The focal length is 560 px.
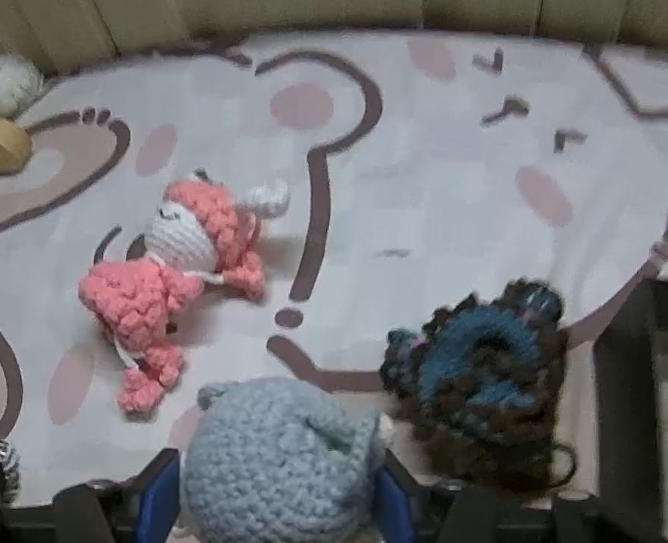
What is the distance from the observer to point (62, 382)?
271 millimetres

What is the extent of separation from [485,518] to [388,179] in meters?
0.29

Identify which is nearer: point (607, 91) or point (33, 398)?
point (33, 398)

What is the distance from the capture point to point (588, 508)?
81mm

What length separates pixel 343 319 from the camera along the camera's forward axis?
299 mm

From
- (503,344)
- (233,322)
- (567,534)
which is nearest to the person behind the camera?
(567,534)

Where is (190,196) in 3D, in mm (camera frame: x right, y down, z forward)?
(-74, -40, 284)

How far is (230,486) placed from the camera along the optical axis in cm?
11.0

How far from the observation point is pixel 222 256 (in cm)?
28.1

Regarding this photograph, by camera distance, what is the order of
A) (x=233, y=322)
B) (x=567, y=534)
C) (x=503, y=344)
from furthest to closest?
(x=233, y=322)
(x=503, y=344)
(x=567, y=534)

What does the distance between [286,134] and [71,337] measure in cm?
19.3

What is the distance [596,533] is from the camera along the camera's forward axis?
7.8cm

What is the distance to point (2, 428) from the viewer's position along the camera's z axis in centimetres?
25.5

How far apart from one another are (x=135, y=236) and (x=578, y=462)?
27.6cm

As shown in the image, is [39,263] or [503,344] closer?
[503,344]

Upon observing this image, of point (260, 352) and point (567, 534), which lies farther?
point (260, 352)

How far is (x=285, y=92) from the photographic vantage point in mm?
394

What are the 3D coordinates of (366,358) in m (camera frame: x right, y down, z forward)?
(0.017, 0.045, 0.287)

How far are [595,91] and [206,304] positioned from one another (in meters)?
0.32

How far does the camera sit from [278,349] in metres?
0.29

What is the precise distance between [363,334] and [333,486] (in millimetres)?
186

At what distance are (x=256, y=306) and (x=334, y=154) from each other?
0.403ft

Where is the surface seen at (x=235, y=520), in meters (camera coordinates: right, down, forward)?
(-0.020, 0.052, 0.108)
